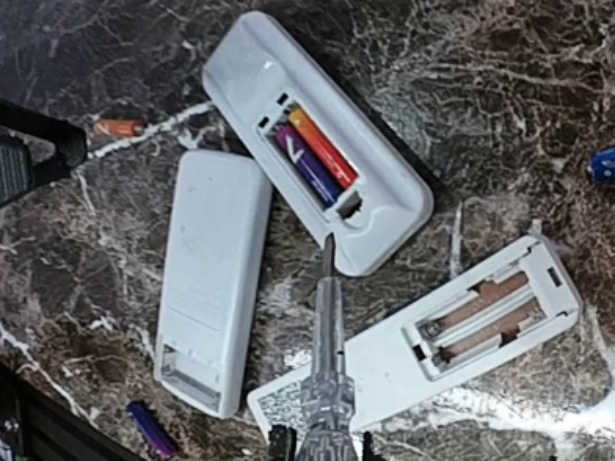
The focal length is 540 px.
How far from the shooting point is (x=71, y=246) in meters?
0.355

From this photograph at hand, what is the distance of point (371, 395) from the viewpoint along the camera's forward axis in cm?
20.3

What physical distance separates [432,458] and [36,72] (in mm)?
396

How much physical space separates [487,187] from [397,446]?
117mm

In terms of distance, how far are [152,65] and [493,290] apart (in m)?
0.233

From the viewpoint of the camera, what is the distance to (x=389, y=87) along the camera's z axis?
0.713 ft

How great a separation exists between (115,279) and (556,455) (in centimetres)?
26.7

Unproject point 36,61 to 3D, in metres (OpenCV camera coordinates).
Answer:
(-0.223, -0.136, 0.388)

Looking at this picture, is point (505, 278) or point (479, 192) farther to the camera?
point (479, 192)

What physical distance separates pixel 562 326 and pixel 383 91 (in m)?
0.119

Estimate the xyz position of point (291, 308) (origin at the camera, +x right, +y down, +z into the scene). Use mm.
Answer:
(-8, 36, 249)

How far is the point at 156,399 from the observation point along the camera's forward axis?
1.010 feet

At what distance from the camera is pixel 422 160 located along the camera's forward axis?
0.211 metres

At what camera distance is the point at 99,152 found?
1.093ft

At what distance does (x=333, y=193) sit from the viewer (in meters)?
0.213

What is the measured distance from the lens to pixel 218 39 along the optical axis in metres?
0.272

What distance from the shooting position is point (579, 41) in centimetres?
17.3

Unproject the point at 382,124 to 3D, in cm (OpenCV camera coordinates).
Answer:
(3.1, -4.4, 22.0)

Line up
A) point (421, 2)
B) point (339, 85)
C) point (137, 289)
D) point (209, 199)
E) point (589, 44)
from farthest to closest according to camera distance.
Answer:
point (137, 289) → point (209, 199) → point (339, 85) → point (421, 2) → point (589, 44)

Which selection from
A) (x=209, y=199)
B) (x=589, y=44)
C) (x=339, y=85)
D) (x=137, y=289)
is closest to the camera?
(x=589, y=44)

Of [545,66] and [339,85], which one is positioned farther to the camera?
[339,85]

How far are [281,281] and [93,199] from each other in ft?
0.532

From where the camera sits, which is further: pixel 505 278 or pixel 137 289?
pixel 137 289
